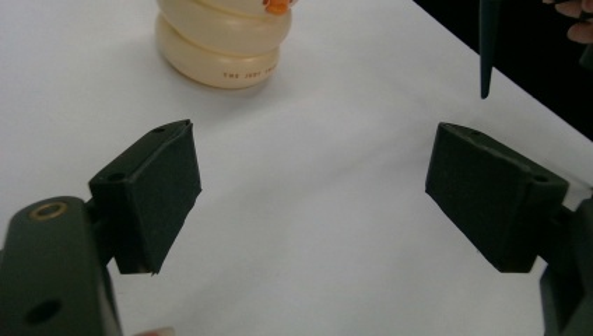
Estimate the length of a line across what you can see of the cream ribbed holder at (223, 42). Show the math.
Actual size ~ 9.1 cm
Edges: (158, 44), (280, 44)
Size in pixels = 280 - 158 = 122 px
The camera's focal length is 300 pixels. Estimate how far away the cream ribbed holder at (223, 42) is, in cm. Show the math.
Distance from the camera = focal length * actual size / size in pixels = 300 * 9.1 / 122 = 22.4 cm
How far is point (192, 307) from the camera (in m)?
0.150
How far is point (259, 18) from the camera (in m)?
0.202
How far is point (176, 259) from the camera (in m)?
0.160
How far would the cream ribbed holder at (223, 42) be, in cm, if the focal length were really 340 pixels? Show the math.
Distance from the camera = focal length * actual size / size in pixels = 340 * 9.1 / 122 = 25.4 cm
